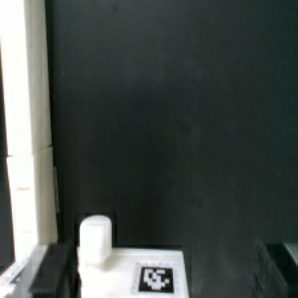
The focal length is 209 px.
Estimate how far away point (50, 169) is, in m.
0.193
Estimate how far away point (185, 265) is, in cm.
19.7
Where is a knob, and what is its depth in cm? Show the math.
Pixel: (96, 240)
Opposite edges: (79, 240), (111, 240)
Apparent size = 111 - 79 = 32 px
Physical size ≈ 2.0 cm
Distance from the camera = focal length × physical size / apparent size = 209 × 2.0 / 32 = 13.1 cm
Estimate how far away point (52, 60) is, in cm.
18.9
